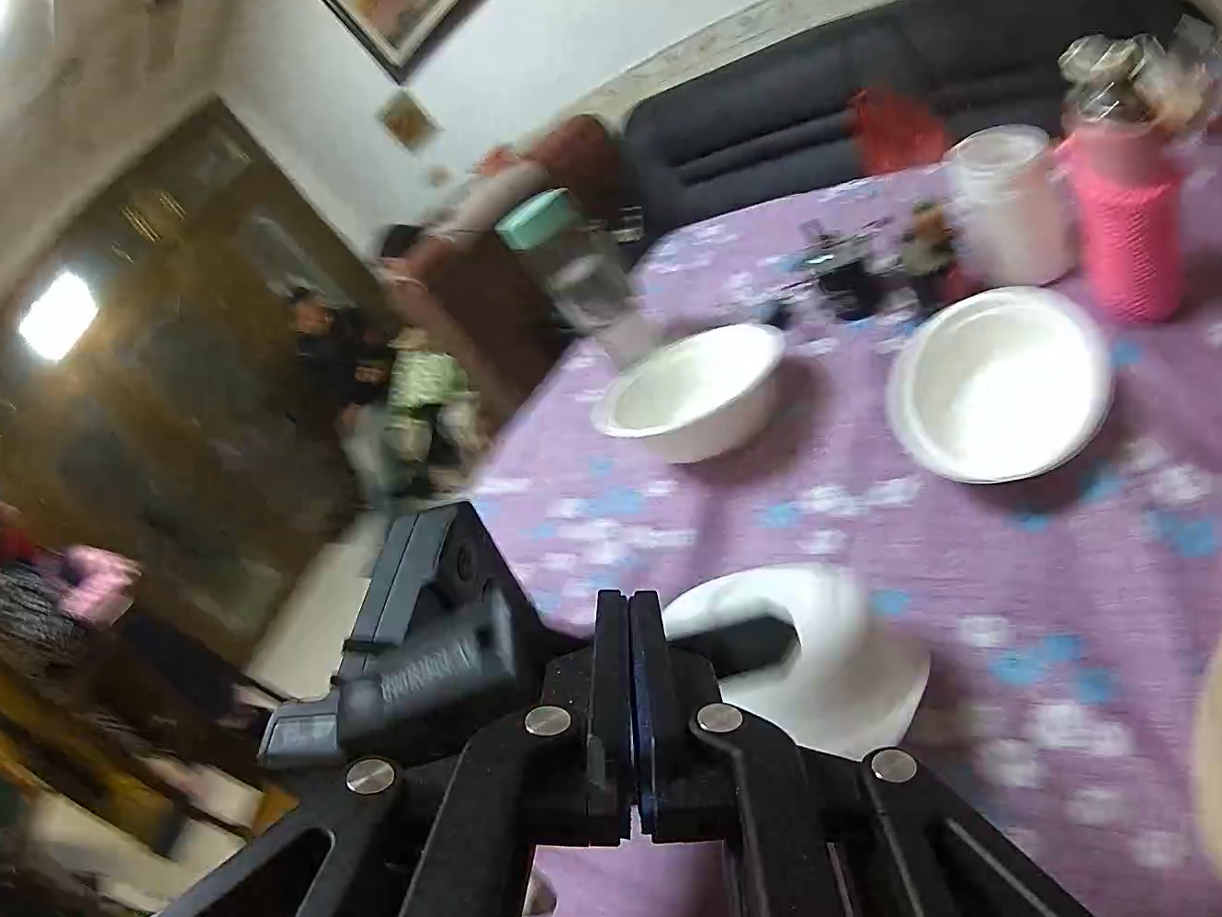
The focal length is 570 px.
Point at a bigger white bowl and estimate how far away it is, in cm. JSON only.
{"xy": [713, 364], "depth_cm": 46.2}
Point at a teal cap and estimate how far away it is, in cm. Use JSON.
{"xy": [539, 219], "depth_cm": 49.1}
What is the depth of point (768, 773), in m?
0.064
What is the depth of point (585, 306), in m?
0.543
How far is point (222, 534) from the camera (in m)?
2.587
